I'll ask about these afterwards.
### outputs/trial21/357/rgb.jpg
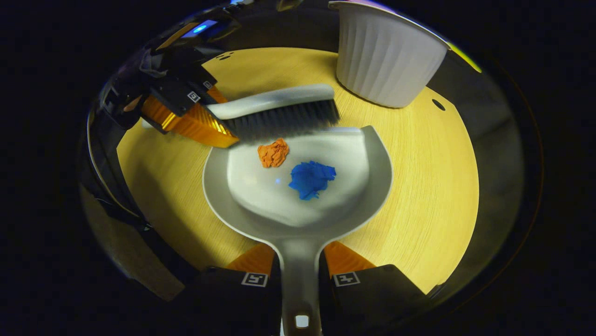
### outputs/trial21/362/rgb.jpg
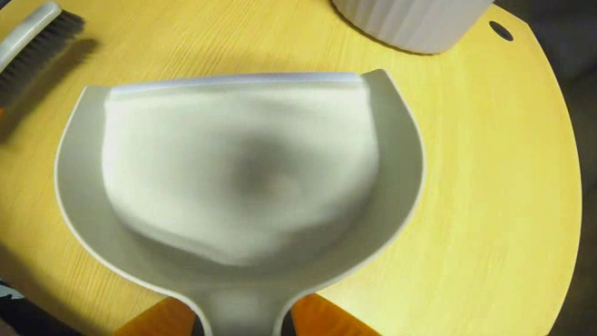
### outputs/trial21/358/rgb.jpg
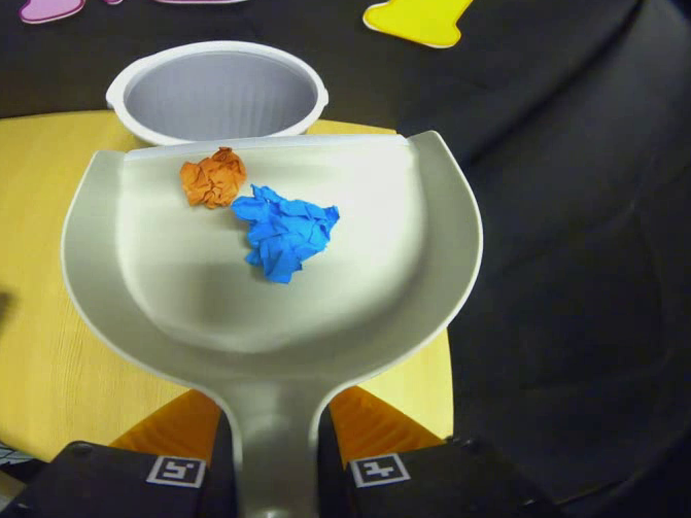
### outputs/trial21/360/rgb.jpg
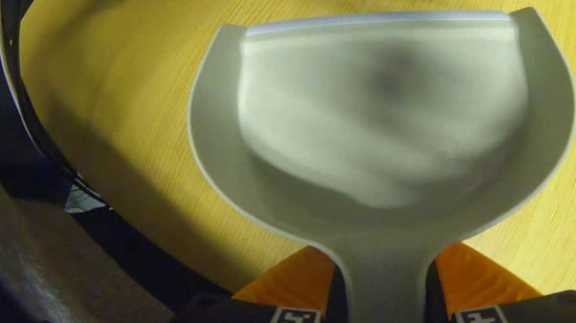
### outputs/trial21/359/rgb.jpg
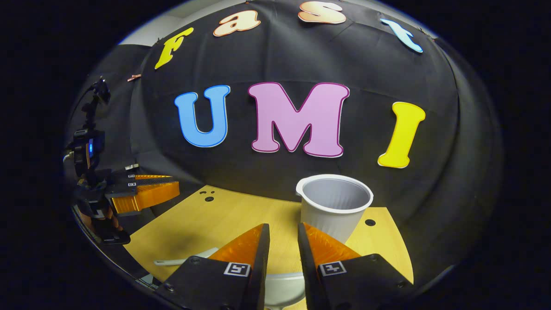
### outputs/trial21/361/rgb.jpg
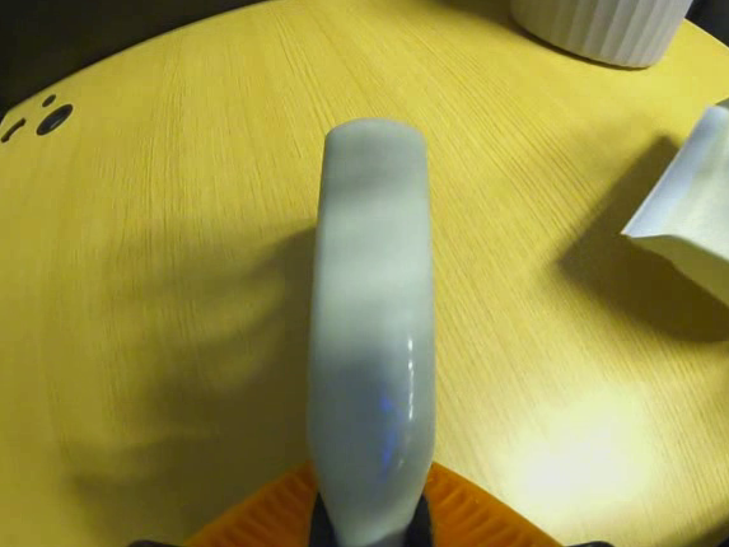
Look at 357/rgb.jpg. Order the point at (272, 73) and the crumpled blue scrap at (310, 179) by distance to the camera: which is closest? crumpled blue scrap at (310, 179)
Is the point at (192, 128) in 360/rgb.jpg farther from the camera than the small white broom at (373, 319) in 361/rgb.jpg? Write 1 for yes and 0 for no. 1
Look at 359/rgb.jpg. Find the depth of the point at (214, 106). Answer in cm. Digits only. 55.7
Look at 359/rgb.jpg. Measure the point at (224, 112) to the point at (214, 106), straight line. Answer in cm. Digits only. 5.9
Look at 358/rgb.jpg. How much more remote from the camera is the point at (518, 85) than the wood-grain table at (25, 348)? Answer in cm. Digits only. 22.2
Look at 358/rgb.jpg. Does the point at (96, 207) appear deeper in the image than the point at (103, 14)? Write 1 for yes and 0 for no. 0
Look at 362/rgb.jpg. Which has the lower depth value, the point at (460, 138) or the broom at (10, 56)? broom at (10, 56)
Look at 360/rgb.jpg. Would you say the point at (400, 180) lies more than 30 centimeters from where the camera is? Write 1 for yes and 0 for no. 0
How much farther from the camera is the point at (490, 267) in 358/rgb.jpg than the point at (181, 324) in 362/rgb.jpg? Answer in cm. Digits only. 65.9
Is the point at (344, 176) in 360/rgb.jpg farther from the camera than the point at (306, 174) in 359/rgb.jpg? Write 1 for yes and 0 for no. 0
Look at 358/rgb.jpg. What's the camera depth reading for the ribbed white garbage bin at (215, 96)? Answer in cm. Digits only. 39.0
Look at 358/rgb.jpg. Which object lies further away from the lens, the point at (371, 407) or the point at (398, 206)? point at (398, 206)
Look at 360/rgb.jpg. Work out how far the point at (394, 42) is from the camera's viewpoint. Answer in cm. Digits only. 15.6
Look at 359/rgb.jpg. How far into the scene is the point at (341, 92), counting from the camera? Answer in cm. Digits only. 43.1
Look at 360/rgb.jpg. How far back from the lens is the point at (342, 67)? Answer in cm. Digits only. 16.9
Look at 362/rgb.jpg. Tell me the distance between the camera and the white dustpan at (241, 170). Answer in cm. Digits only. 16.9
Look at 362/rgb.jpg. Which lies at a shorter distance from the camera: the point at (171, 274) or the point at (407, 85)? point at (171, 274)
